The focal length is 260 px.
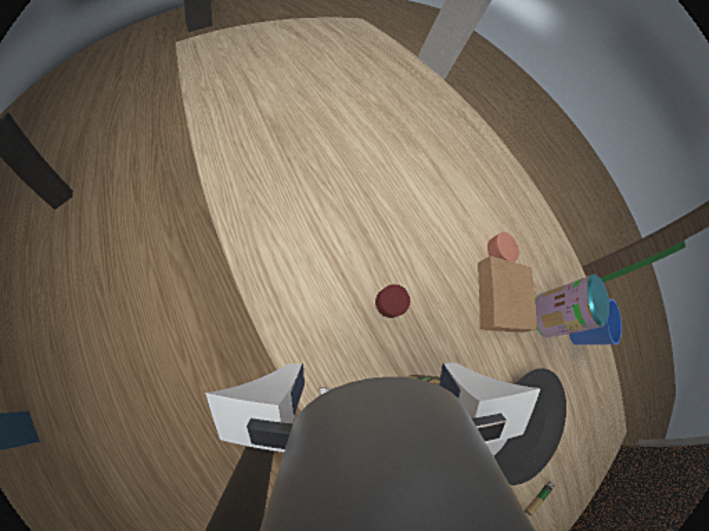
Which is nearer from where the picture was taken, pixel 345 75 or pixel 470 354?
pixel 470 354

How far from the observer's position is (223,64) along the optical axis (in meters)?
0.368

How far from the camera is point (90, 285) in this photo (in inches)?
26.39

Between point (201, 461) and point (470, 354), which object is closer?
point (470, 354)

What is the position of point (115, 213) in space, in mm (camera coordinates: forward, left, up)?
(786, 1048, 228)

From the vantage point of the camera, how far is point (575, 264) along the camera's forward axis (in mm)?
405

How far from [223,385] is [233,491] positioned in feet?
1.504

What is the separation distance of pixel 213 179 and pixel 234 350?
25.97 inches

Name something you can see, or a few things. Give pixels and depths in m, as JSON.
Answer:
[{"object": "cylinder", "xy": [503, 246], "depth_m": 0.327}, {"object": "plate", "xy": [539, 430], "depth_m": 0.268}, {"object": "cap", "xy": [392, 300], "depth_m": 0.268}, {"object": "can", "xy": [572, 307], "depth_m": 0.257}, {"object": "cup", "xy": [603, 332], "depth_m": 0.267}, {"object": "box", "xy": [506, 296], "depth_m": 0.293}]

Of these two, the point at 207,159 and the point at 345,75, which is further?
the point at 345,75

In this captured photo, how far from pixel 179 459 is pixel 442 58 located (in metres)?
2.000

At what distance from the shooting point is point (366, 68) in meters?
0.445

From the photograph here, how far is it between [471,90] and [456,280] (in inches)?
90.30

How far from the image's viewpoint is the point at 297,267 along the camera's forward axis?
0.901 ft

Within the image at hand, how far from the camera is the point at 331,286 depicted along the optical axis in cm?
27.7

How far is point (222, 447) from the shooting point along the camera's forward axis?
0.643m

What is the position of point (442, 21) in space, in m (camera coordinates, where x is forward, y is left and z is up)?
(0.788, -0.413, 1.147)

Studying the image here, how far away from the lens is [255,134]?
321 millimetres
